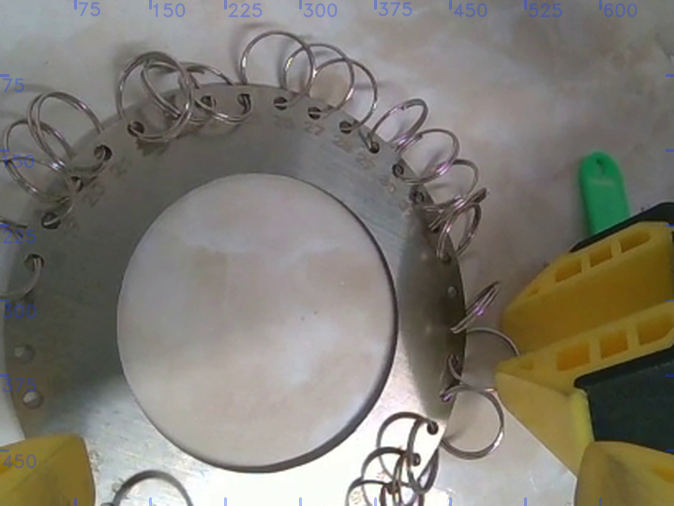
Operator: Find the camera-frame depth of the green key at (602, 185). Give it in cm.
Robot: 25.6 cm
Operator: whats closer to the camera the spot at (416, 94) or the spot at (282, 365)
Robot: the spot at (282, 365)
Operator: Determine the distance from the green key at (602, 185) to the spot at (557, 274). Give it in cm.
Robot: 5.5 cm
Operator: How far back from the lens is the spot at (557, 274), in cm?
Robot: 22.3 cm
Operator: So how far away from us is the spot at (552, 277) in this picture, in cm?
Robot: 22.2 cm
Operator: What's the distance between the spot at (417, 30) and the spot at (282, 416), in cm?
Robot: 13.9 cm
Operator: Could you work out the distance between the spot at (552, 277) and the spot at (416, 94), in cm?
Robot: 7.9 cm
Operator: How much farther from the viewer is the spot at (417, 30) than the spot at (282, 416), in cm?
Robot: 3.8 cm
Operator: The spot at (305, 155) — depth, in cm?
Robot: 20.2 cm
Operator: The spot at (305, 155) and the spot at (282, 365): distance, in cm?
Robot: 6.4 cm
